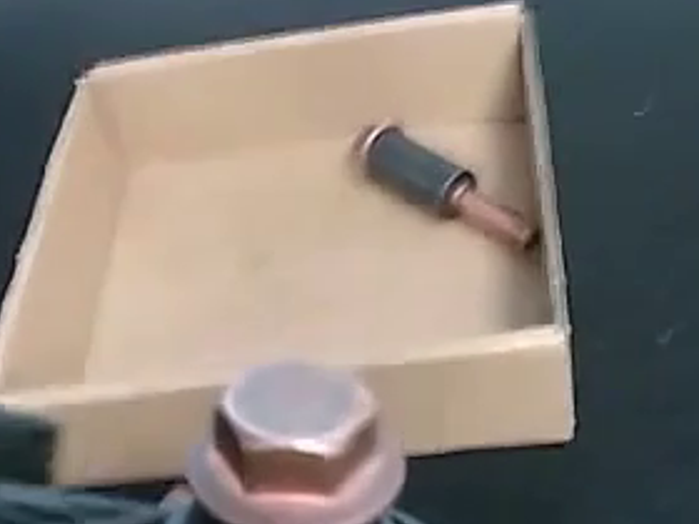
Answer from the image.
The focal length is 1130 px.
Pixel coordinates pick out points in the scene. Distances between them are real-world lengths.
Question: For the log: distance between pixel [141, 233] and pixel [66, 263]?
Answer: 4.7 centimetres.

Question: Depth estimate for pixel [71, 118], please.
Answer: 37.8 centimetres.

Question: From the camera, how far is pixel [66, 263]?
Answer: 35.1 centimetres.

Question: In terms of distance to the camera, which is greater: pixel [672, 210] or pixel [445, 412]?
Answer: Pixel [672, 210].

